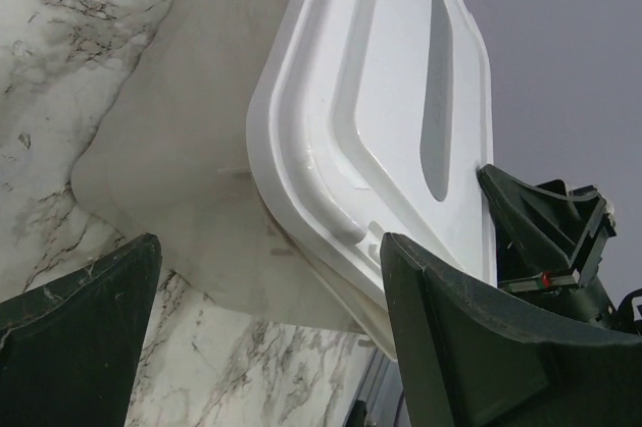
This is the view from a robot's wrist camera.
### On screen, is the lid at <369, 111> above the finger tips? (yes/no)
Yes.

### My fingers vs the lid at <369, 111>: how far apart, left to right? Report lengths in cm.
From here, 4 cm right.

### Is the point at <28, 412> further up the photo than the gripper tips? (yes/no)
No.

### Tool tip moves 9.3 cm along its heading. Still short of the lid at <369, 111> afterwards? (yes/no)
No

